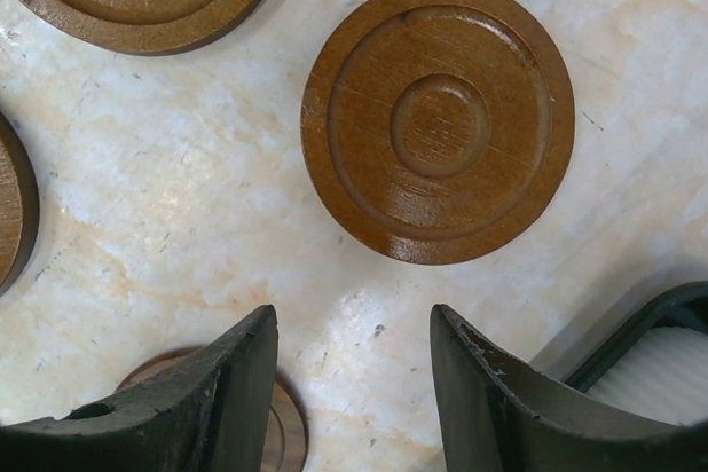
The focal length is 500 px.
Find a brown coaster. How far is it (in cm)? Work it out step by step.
Location: (439, 112)
Endpoints: (301, 122), (573, 122)
Span in the image = 573 - 301 = 272 px
Real span ≈ 10.8 cm
Distance from the camera = focal length * real span / span in the image = 500 * 10.8 / 272 = 19.9 cm
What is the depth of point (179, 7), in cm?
17.6
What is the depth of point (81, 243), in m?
0.200
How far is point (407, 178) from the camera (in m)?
0.199
